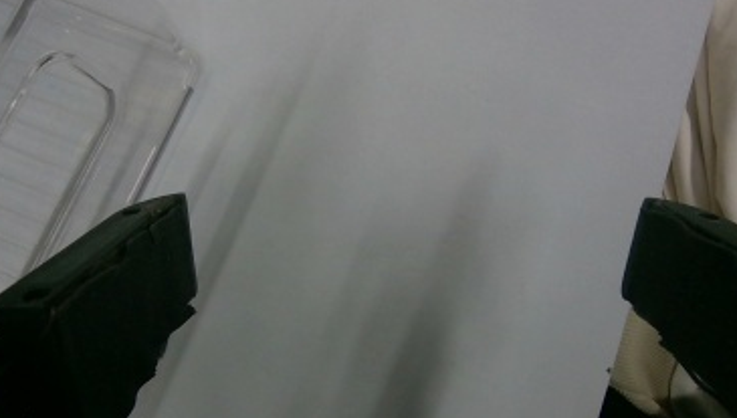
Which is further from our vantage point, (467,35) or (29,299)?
(467,35)

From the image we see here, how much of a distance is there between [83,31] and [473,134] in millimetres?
128

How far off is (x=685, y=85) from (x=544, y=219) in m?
0.082

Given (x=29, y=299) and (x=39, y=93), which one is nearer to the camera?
(x=29, y=299)

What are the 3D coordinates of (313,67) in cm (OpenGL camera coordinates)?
(-2.1, 5.5, -16.8)

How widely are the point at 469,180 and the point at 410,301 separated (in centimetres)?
5.0

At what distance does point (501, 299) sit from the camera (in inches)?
6.26

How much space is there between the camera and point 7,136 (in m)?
0.160

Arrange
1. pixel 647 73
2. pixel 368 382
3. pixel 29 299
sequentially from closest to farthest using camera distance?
pixel 29 299 → pixel 368 382 → pixel 647 73

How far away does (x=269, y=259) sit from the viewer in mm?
158

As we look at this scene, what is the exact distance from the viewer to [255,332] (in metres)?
0.154

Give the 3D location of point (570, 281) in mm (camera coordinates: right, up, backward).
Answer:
(74, -27, -161)

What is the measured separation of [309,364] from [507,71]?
0.438 ft

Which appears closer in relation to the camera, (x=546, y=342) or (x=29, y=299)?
(x=29, y=299)

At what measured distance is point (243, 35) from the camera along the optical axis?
16.9cm

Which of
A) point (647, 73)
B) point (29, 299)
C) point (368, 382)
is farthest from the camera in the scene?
point (647, 73)

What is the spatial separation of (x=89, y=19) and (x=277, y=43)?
0.247ft

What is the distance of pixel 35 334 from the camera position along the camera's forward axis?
0.180ft

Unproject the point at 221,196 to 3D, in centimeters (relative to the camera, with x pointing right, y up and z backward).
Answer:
(-5.4, 0.5, -16.0)

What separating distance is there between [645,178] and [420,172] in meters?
0.087

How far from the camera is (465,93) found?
0.169 m

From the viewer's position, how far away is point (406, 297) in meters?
0.158

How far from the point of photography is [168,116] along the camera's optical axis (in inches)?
6.42
